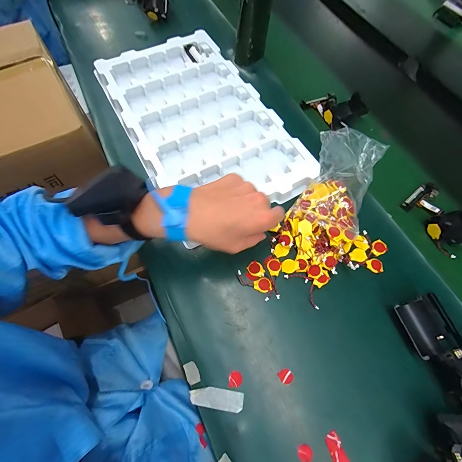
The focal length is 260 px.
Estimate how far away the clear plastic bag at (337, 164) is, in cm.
37.7
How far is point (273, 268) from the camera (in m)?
0.36
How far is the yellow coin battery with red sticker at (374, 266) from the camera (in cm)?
36.5
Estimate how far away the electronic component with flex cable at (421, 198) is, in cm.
41.9
